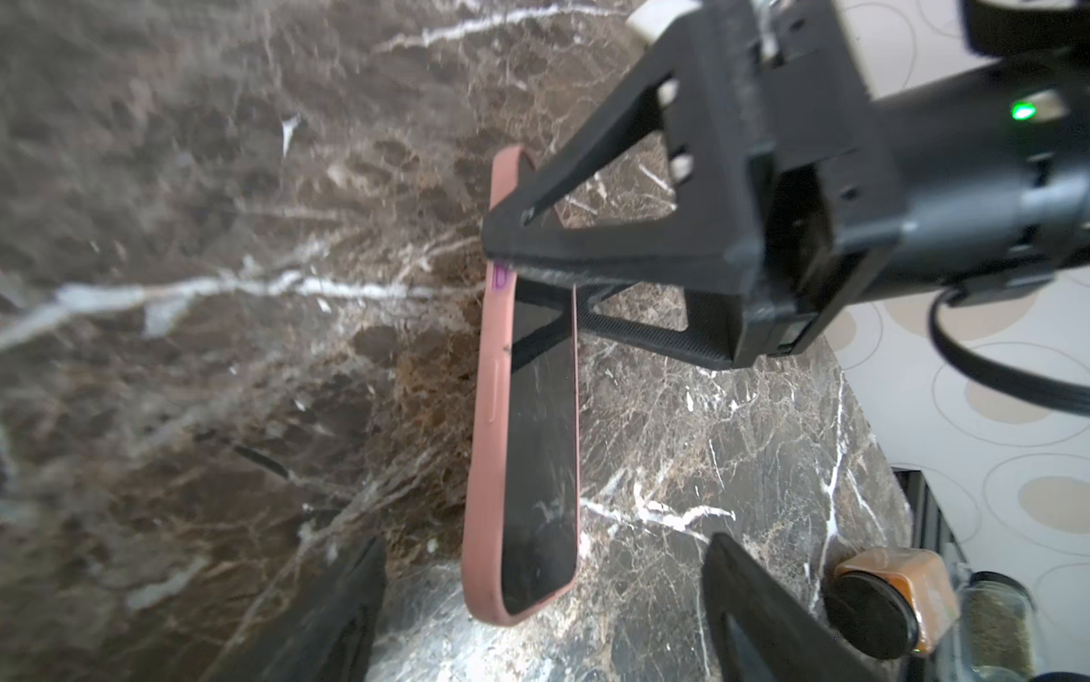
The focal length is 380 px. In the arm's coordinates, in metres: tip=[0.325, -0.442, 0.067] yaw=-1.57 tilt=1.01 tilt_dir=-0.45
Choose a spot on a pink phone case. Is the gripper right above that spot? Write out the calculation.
Pink phone case: pixel (482, 536)
Where the gripper would land: (514, 558)
Error right in the picture: about -0.010 m
Error up in the picture: about 0.005 m
Picture right, in the arm's axes = (cos(yaw), sin(yaw)) = (cos(-1.57), sin(-1.57)) = (0.001, -1.000)
Picture up, in the arm's axes = (-sin(yaw), cos(yaw)) = (1.000, 0.001)
Move = error right * picture right + error up * picture up = -0.010 * (0.001, -1.000) + 0.005 * (1.000, 0.001) = (0.005, 0.010) m
Goal = tip + move = (0.325, -0.442) + (0.005, 0.010) = (0.330, -0.432) m
Length of the move = sqrt(0.005^2 + 0.010^2) = 0.011 m
Lined up (within 0.02 m)? 0.011 < 0.02, so yes
